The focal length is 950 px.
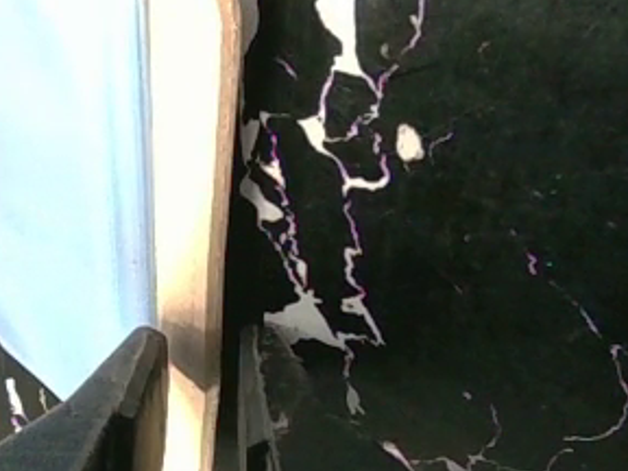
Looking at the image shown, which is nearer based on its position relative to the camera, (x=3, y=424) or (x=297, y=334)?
(x=297, y=334)

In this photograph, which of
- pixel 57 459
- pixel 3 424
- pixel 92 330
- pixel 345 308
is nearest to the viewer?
pixel 57 459

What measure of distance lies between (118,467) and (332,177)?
0.151 ft

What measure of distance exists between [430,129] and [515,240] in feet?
0.05

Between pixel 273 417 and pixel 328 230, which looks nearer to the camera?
pixel 273 417

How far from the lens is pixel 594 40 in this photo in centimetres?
9.7

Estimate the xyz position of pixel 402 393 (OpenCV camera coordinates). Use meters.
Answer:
(0.012, 0.023, 0.138)

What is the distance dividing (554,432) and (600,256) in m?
0.03

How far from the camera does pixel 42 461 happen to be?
8.8 centimetres

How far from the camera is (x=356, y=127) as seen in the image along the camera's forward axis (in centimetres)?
11.9

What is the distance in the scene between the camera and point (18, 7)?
135 mm

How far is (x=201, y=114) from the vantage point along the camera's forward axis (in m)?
0.12

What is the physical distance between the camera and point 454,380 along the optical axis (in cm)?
13.1

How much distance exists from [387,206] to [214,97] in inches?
1.02

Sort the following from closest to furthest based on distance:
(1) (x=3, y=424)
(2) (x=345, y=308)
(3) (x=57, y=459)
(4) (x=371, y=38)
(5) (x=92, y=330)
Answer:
(3) (x=57, y=459) → (4) (x=371, y=38) → (2) (x=345, y=308) → (5) (x=92, y=330) → (1) (x=3, y=424)

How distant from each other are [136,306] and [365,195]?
0.156 ft

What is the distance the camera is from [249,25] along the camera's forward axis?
4.76 inches

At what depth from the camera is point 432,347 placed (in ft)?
0.43

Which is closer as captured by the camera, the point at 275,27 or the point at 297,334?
the point at 275,27

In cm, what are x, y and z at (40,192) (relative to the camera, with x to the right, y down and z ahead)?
(-4.5, -0.7, 15.4)

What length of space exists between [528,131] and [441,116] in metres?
0.01

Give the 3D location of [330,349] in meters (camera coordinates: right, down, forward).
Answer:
(0.002, 0.017, 0.142)

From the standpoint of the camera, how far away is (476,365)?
127mm
